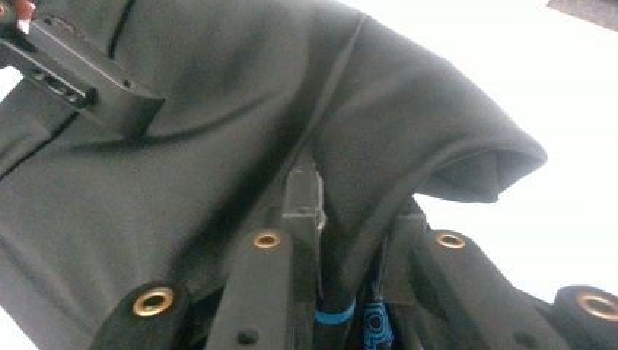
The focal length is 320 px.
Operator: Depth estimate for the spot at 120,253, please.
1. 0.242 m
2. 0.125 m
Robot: 2.
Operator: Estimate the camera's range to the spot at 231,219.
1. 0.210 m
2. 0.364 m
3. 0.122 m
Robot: 3.
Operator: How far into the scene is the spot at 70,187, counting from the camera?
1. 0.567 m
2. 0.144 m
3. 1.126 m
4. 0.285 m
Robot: 2.
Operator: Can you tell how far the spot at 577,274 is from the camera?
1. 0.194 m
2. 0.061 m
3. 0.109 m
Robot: 1.
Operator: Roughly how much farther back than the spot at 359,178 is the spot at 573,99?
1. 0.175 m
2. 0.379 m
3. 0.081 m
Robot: 1.
